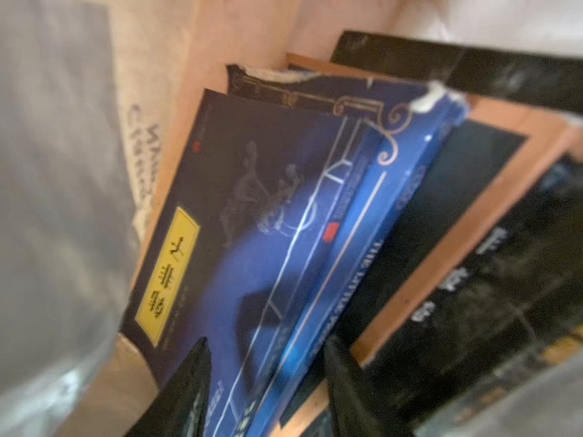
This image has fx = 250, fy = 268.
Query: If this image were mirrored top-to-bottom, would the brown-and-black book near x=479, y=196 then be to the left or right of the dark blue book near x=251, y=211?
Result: right
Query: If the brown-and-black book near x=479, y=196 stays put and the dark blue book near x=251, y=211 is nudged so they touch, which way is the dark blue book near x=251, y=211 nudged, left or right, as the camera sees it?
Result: right
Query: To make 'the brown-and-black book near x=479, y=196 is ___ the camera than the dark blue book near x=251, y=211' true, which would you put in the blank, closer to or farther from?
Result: closer to
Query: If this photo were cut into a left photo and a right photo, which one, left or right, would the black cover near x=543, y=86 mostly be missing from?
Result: left
